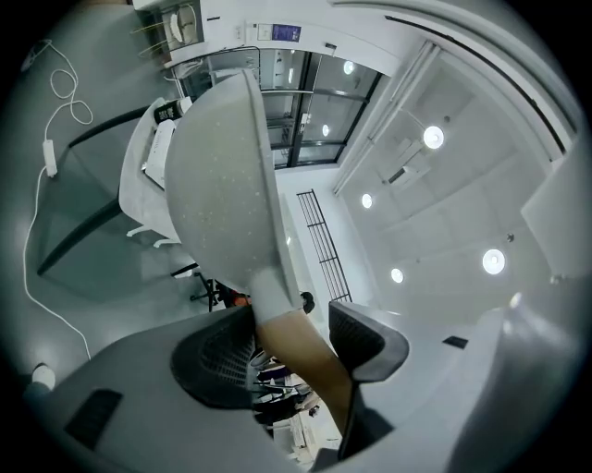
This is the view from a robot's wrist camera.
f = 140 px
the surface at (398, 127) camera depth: 2.68 m
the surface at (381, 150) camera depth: 3.60 m
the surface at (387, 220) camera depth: 4.33 m
